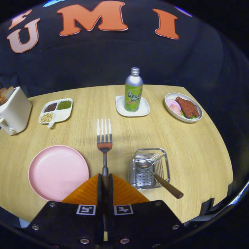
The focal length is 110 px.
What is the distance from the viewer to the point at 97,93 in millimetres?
558

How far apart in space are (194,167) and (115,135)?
307mm

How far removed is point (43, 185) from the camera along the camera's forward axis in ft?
0.730

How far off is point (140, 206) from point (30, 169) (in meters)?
0.351

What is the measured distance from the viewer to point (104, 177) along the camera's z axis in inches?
4.64

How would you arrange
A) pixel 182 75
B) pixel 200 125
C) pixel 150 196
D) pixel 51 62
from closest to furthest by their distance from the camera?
pixel 150 196 < pixel 200 125 < pixel 51 62 < pixel 182 75

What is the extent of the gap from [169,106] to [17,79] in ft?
3.386

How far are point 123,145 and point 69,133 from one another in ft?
0.666

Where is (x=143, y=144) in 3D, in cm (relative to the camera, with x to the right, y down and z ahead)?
(6.3, 7.6, 36.1)

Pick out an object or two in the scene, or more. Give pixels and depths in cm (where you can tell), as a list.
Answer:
- white toaster (12,110): 27.6 cm
- green soda bottle (133,90): 36.7 cm
- small white square dish (121,108): 47.2 cm
- fork (104,140)
- wire cutlery holder (146,179)
- pink plate (58,171): 26.8 cm

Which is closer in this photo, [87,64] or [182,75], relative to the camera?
[87,64]

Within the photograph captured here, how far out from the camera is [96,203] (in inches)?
2.70

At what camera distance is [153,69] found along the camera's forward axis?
59.2cm

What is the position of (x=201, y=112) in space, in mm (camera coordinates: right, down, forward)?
(368, -69, 440)

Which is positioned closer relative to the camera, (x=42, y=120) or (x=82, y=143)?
(x=82, y=143)

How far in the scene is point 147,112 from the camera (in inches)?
17.80

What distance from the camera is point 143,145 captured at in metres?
0.360

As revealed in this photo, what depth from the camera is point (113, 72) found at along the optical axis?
60.0 cm
